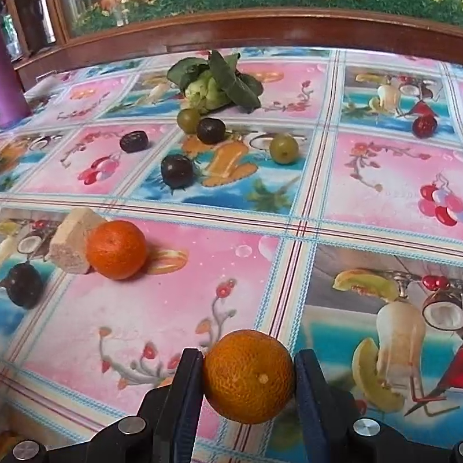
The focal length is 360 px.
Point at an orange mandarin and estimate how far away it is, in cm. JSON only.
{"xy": [250, 377], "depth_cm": 10.7}
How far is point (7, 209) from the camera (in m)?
0.281
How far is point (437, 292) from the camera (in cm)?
18.0
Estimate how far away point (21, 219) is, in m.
0.267
